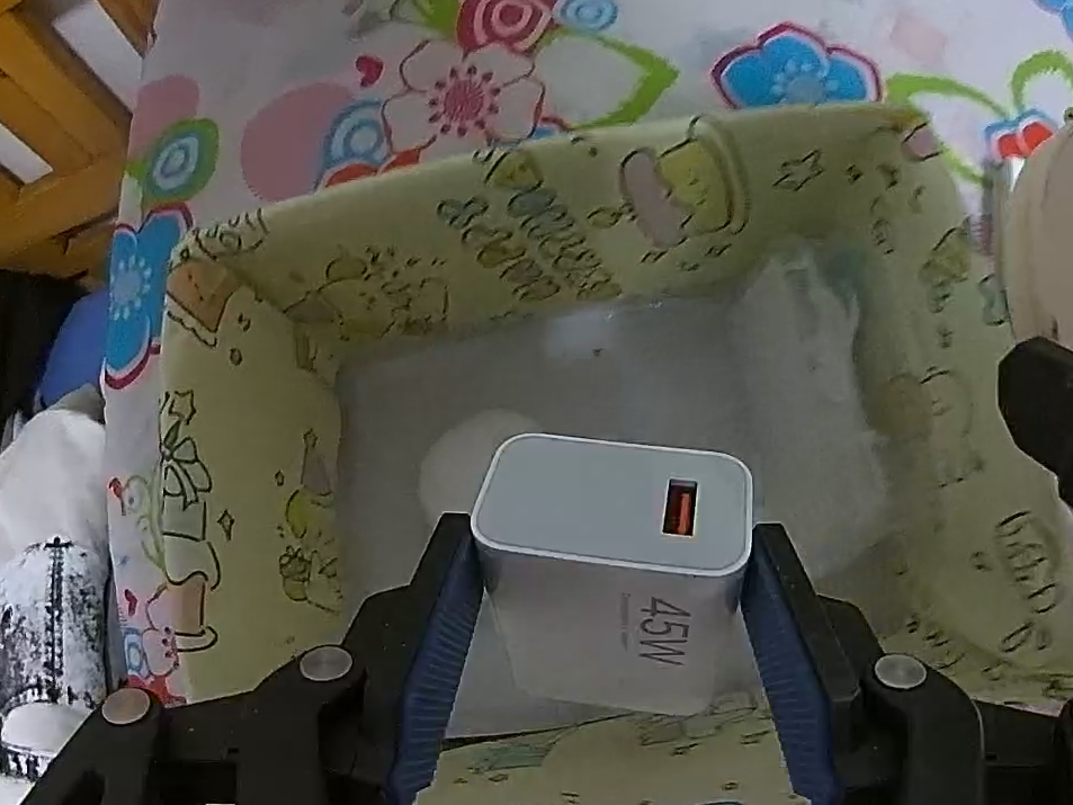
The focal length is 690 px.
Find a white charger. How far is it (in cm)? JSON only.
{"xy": [617, 562], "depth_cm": 10.7}
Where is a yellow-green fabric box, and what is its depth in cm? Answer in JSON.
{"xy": [240, 472], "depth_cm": 15.6}
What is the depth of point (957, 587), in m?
0.16
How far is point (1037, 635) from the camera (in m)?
0.13
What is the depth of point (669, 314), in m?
0.24
